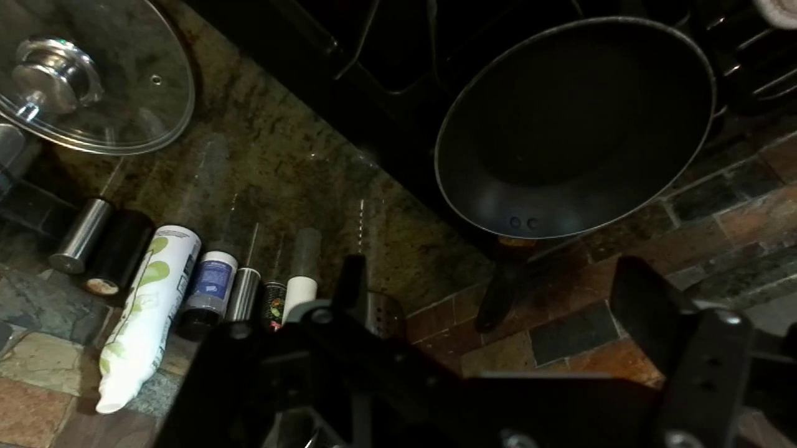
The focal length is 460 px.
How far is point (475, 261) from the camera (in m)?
0.608
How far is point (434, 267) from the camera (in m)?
0.620
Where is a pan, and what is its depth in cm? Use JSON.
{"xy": [576, 124], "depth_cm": 37.6}
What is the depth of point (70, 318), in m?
0.506
